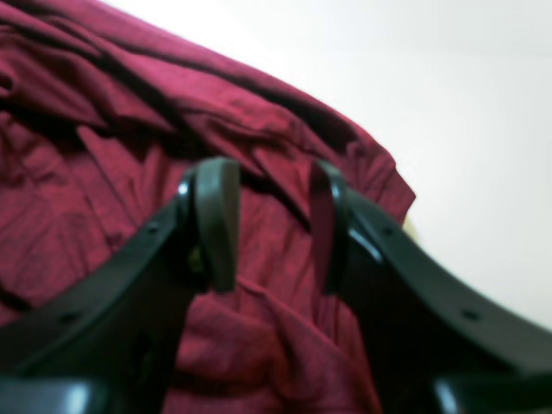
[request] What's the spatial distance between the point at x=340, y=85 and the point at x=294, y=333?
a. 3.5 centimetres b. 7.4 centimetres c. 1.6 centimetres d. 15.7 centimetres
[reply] d
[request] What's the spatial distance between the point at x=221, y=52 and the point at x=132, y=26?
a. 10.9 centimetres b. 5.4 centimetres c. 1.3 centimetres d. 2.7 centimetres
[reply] b
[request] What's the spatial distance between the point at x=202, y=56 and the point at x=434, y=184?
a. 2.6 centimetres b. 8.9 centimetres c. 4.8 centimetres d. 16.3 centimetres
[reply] d
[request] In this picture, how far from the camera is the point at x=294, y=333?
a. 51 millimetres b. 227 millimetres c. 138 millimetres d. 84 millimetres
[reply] c
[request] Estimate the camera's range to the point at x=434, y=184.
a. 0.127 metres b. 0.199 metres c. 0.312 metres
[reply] b
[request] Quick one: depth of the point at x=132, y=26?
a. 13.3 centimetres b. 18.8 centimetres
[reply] b
